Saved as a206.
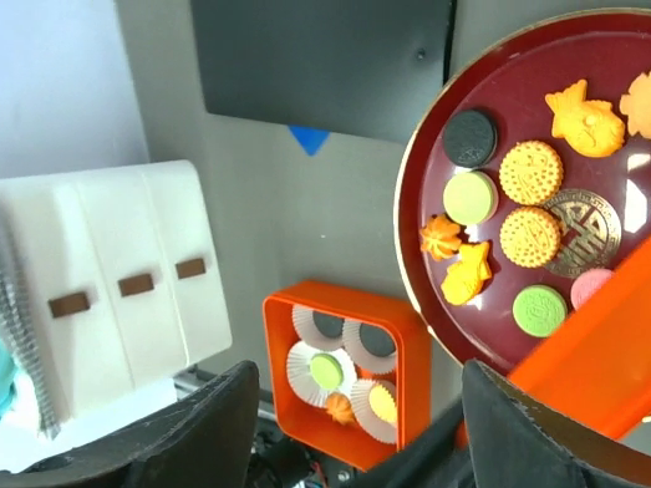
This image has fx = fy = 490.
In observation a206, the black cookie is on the right.
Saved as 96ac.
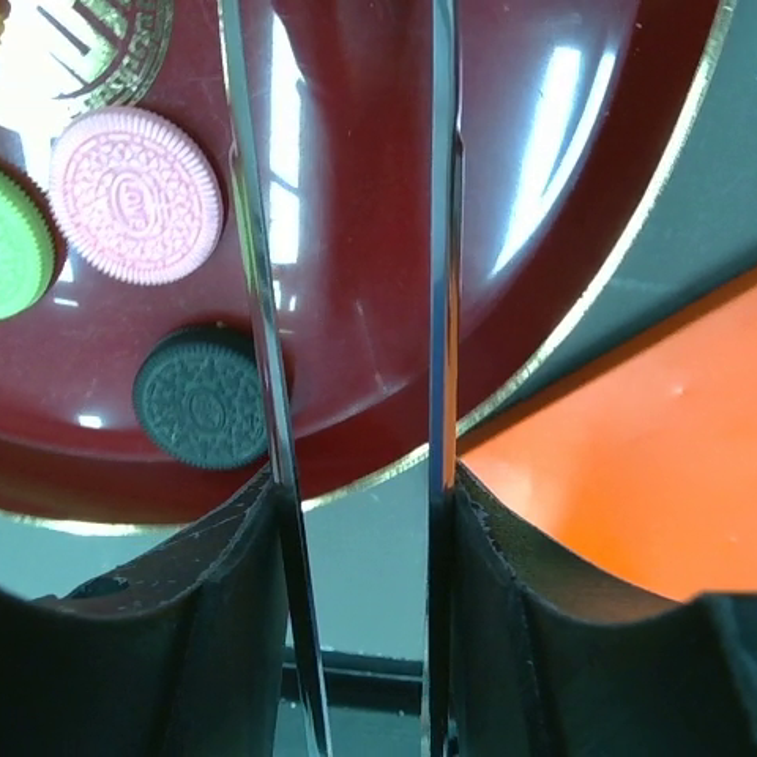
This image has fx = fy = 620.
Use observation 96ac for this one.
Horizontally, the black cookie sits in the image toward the left.
